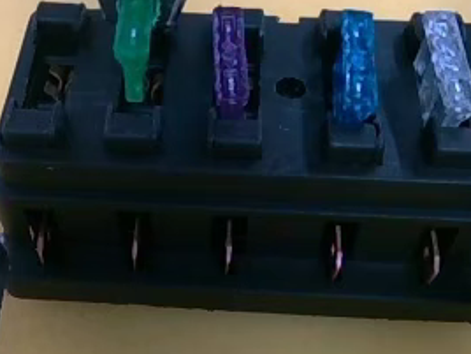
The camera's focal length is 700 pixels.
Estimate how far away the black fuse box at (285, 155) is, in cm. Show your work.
Physical span ~ 4.8 cm
Edge pixels: (280, 310), (291, 23)
Apparent span = sqrt((291 - 280)**2 + (310 - 23)**2) = 287 px
Distance from the camera = focal length * physical span / apparent span = 700 * 4.8 / 287 = 11.7 cm
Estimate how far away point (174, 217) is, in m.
0.111
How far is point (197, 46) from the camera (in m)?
0.115
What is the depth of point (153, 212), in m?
0.109
